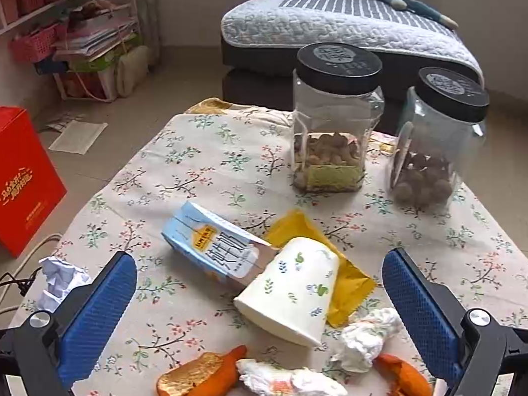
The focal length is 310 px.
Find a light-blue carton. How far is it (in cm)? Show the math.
Position in the image: (215, 246)
Endpoints: (203, 269), (229, 222)
Size in pixels = sqrt((229 - 203)**2 + (269 - 222)**2) = 54 px
Actual size ~ 5.3 cm
Depth = focal length * actual size / size in pixels = 310 * 5.3 / 54 = 30.4 cm
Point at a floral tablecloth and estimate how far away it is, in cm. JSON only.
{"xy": [206, 158], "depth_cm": 43.2}
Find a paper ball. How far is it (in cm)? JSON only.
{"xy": [58, 276], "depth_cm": 24.6}
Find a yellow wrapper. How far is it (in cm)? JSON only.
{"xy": [345, 278], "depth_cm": 27.9}
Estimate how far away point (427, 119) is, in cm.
28.8
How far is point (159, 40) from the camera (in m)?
1.28
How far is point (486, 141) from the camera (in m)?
0.88
